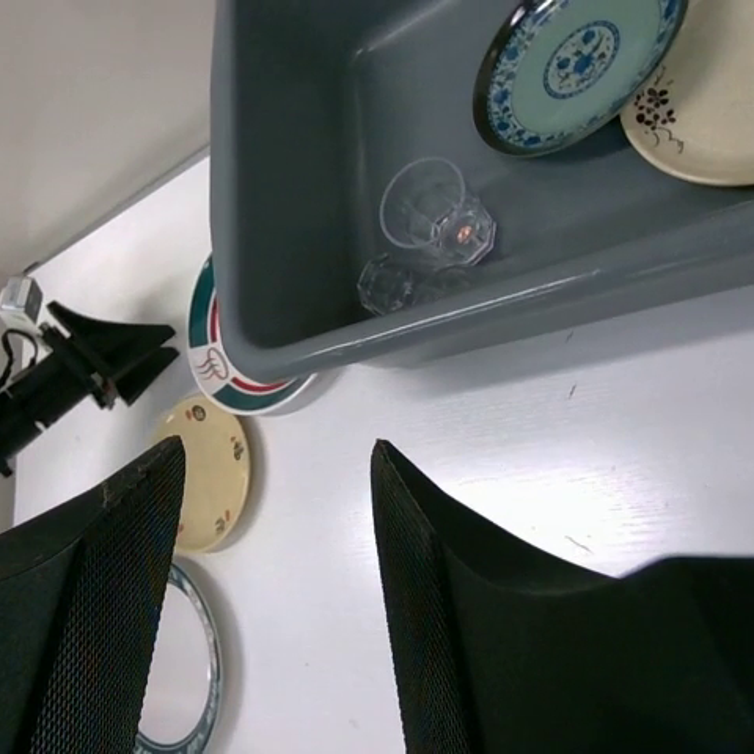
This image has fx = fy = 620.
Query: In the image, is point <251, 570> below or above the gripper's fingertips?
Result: below
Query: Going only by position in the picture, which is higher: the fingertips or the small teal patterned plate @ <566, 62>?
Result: the small teal patterned plate @ <566, 62>
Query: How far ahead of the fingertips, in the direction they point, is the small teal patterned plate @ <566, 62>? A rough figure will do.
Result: 14 in
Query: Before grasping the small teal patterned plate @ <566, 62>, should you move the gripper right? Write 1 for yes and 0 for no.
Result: 1
